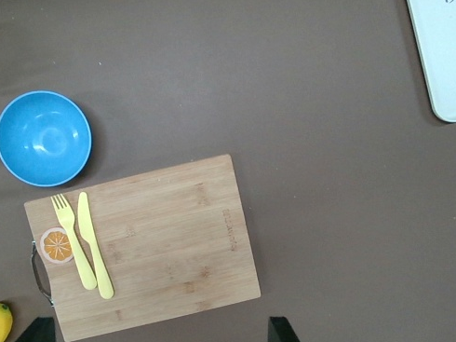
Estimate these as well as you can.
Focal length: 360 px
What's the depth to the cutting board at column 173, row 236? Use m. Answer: approx. 0.568 metres
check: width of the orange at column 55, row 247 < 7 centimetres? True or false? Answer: true
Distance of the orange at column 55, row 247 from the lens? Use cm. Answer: approx. 56.1 centimetres
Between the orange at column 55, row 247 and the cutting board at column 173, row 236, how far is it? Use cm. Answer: approx. 18.5 centimetres
